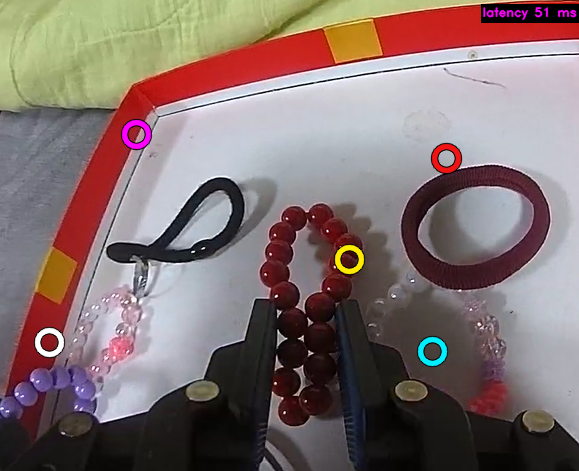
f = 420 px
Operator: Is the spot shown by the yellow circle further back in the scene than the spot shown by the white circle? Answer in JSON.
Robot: {"answer": false}
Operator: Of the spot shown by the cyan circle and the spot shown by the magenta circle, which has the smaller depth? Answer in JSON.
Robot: {"answer": "spot shown by the cyan circle"}
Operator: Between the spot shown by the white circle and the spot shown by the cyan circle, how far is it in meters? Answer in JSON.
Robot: {"answer_m": 0.174}
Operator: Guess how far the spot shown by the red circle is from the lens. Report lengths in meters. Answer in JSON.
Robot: {"answer_m": 0.152}
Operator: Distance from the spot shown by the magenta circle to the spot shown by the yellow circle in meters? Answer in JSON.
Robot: {"answer_m": 0.166}
